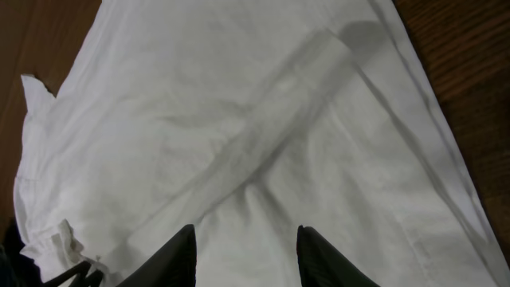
[request] I want to know how far the white fabric at column 236, row 123 is from the camera.
a) 13.3 cm b) 9.3 cm c) 19.1 cm d) 6.5 cm
[reply] c
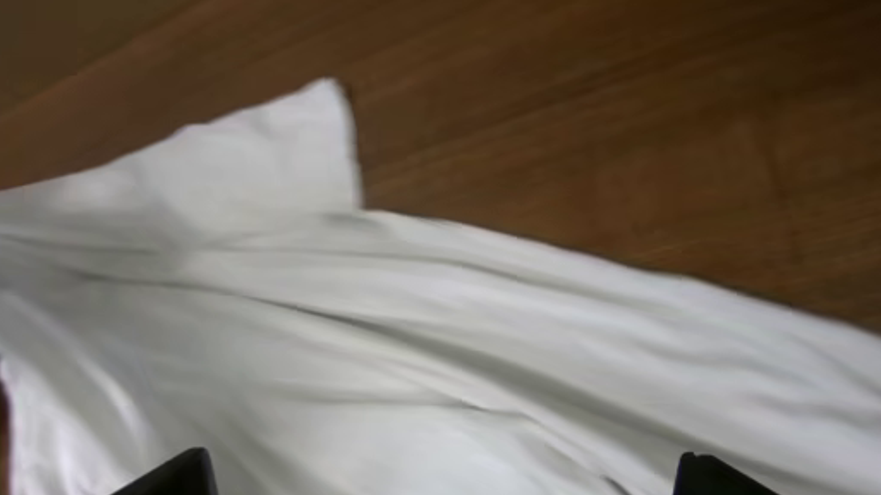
[request] I want to know how far the white fabric at column 445, row 385 is from the camera.
a) 35.6 cm b) 19.3 cm c) 10.5 cm
[reply] a
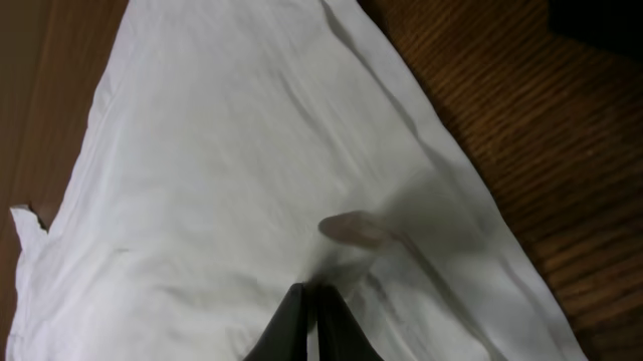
[request] I want to know how far the white fabric at column 264, row 129 is from the camera.
a) 21.0 cm b) 30.6 cm c) 44.5 cm d) 14.5 cm
[reply] d
